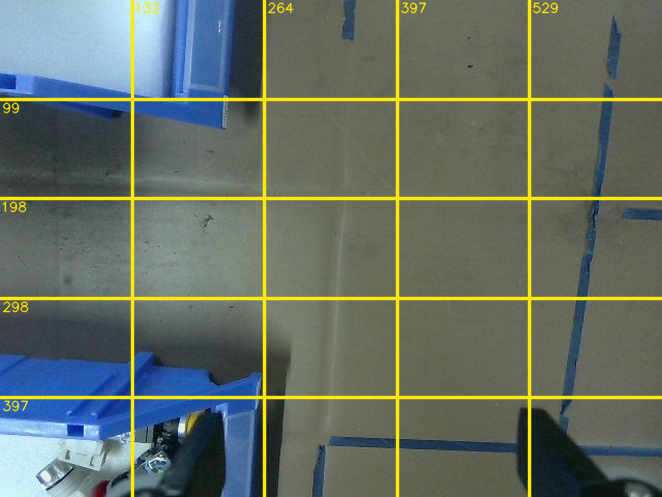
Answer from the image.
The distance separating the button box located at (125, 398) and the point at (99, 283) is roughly 11.9 cm.
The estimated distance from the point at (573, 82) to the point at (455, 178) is 13.1 cm.
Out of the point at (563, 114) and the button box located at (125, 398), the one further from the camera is the point at (563, 114).
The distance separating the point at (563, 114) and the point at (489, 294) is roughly 17.3 cm.
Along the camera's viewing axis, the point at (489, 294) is 44.4 cm out.
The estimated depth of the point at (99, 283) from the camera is 43.0 cm.
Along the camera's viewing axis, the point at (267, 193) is 42.3 cm out.
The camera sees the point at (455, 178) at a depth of 42.7 cm.
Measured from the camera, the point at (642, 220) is 43.9 cm away.
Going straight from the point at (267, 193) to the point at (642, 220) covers 34.3 cm.
